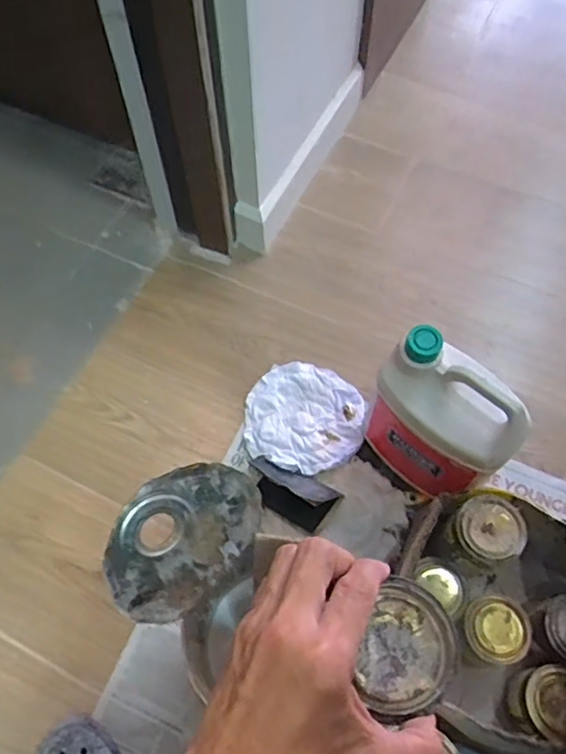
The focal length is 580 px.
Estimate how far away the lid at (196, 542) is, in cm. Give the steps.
Opposite edges: (176, 468), (176, 621)
Physical span ≈ 13.9 cm
Span in the image = 621 − 468 = 153 px
Depth = focal length × physical span ÷ span in the image = 580 × 13.9 ÷ 153 = 52.7 cm
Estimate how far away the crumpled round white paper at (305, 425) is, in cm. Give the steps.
Opposite edges: (244, 418), (366, 418)
Physical span ≈ 17.8 cm
Span in the image = 366 − 244 = 122 px
Depth = focal length × physical span ÷ span in the image = 580 × 17.8 ÷ 122 = 84.6 cm
